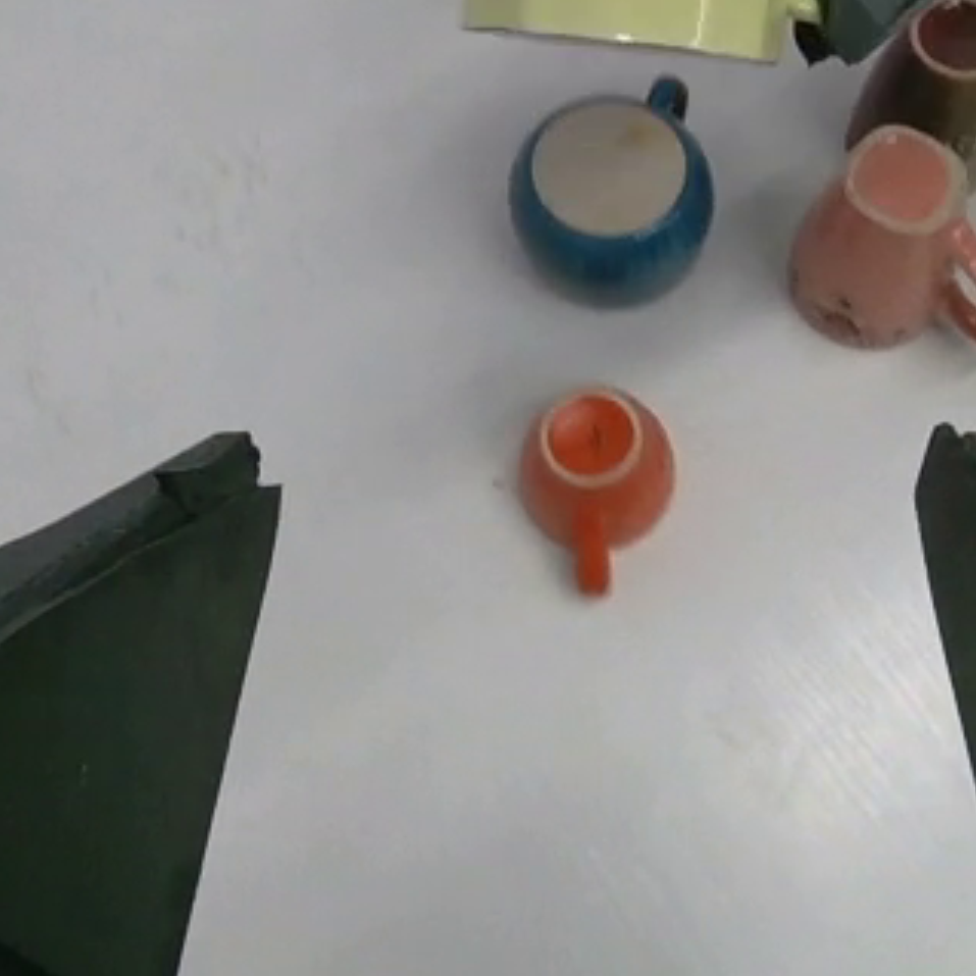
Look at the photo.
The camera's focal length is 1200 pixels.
Q: When a scanner sweeps this picture from top to bottom, does it reach the pink mug at x=885, y=249 later than the brown mug at x=946, y=71?
A: yes
Q: Which side of the pink mug at x=885, y=249 would you tap to send it away from the middle of the picture, right or left?
A: left
Q: Suppose the blue mug at x=613, y=178 is centered in the frame; which way should the camera turn to center the brown mug at x=946, y=71 instead, left or right?
A: right
Q: Scanning the picture right to left like Arabic text, which would you reach first, the brown mug at x=946, y=71 or the orange mug at x=598, y=472?
A: the brown mug
Q: If this photo were printed on thin paper and viewed from the back against a light, which side would the pink mug at x=885, y=249 be on, right or left?
A: left
